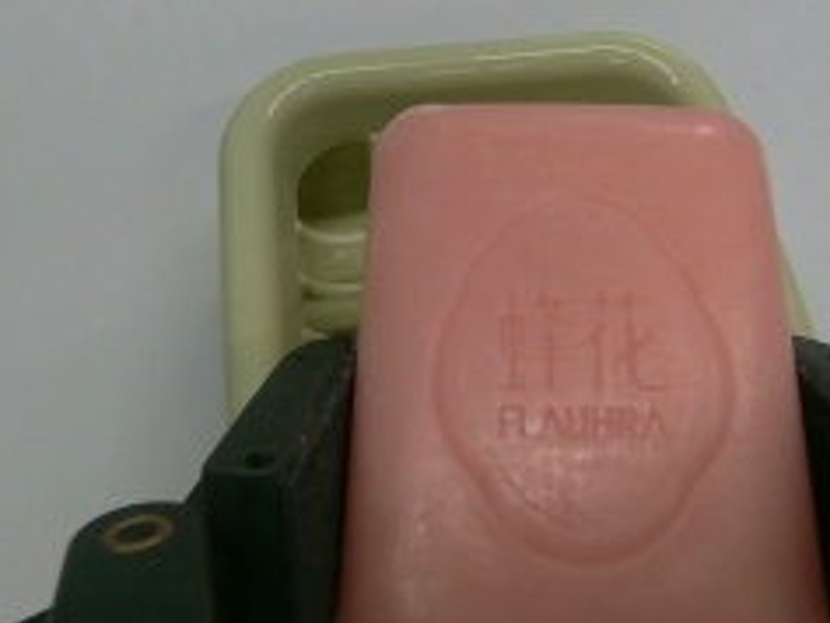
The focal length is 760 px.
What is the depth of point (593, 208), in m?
0.089
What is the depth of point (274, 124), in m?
0.121
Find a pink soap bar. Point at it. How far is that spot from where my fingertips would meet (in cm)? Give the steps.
Where the fingertips would meet: at (548, 397), depth: about 11.4 cm
Pink soap bar: at (583, 603), depth: about 7.5 cm
Forward = object depth - fingertip depth = 7.5 - 11.4 = -3.9 cm
Right of the fingertips: about 0.0 cm
Down from the fingertips: about 1.8 cm
Straight-line distance = sqrt(forward^2 + right^2 + down^2) = sqrt((-3.9)^2 + 0.0^2 + 1.8^2) = 4.3 cm
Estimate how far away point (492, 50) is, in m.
0.128
